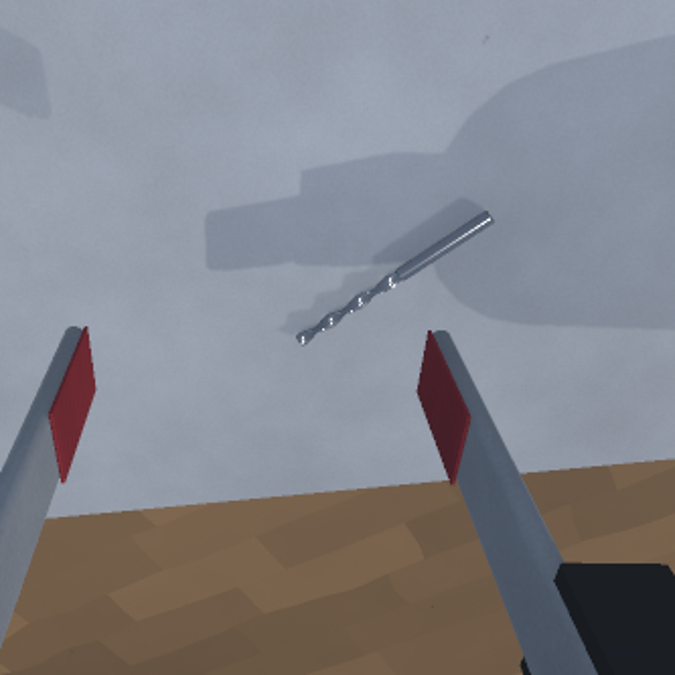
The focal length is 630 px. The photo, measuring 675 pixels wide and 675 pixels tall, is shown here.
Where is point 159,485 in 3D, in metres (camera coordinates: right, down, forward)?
(-0.066, 0.055, 0.229)

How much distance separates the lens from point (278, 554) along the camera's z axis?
0.255 metres

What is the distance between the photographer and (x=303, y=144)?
16.7 cm

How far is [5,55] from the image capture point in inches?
5.79

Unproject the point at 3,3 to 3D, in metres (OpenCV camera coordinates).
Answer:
(-0.082, -0.082, 0.141)

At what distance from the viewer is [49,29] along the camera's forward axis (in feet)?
0.476

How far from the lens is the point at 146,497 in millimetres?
232

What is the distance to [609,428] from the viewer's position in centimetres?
22.9

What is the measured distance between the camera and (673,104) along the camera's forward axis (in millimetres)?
171

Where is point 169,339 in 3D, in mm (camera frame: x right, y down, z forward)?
(-54, 1, 196)

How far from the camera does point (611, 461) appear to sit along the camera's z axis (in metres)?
0.237

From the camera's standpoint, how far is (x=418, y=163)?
173 millimetres
